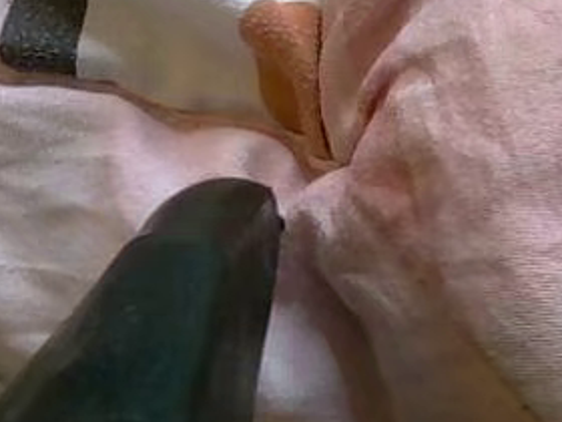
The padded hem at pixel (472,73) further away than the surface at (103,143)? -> no
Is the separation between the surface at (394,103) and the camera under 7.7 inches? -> yes
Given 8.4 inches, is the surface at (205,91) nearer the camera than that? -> yes
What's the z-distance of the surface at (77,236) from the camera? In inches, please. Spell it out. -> five inches
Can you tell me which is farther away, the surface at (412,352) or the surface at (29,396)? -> the surface at (412,352)
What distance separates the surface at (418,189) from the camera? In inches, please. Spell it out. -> four inches
